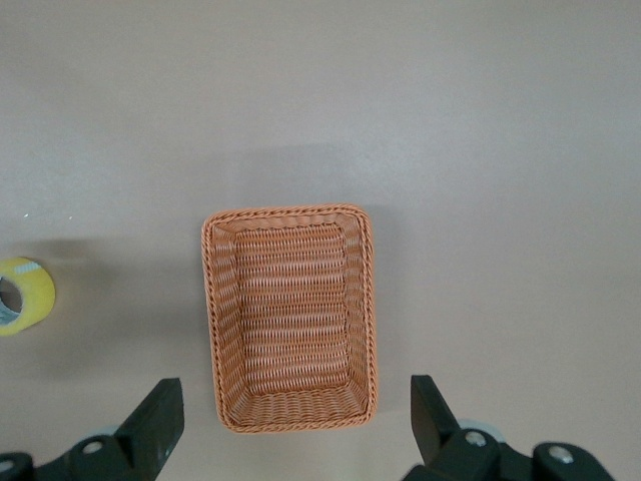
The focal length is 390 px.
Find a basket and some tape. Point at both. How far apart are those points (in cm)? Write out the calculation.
Basket: pixel (290, 278), depth ≈ 61.7 cm
Tape: pixel (23, 273), depth ≈ 57.5 cm
Difference in the image plane ≈ 39.8 cm
Depth difference = 61.7 − 57.5 = 4.2 cm
Distance = √(difference in the image plane² + depth difference²) = √(39.8² + 4.2²) = 40.0 cm
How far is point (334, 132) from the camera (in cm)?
59.2
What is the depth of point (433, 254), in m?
0.616
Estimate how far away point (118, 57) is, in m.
0.576
